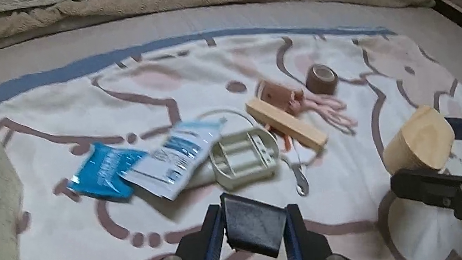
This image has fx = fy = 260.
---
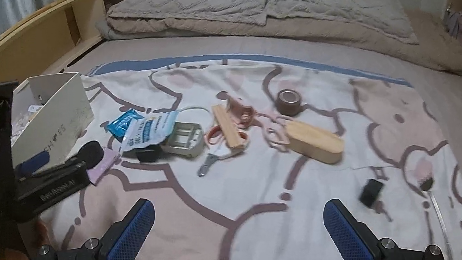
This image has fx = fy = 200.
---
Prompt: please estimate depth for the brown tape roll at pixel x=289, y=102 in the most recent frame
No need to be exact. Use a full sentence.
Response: The estimated depth of the brown tape roll at pixel x=289, y=102 in the most recent frame from the camera is 30 centimeters.

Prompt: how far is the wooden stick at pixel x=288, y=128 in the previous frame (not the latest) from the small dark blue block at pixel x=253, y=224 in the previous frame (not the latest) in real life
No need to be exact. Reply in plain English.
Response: Straight-line distance, the small dark blue block at pixel x=253, y=224 in the previous frame (not the latest) to the wooden stick at pixel x=288, y=128 in the previous frame (not the latest): 17 centimeters.

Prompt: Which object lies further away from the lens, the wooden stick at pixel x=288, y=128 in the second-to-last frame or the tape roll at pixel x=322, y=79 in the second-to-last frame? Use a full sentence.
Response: Of the wooden stick at pixel x=288, y=128 in the second-to-last frame and the tape roll at pixel x=322, y=79 in the second-to-last frame, the one farther from the camera is the tape roll.

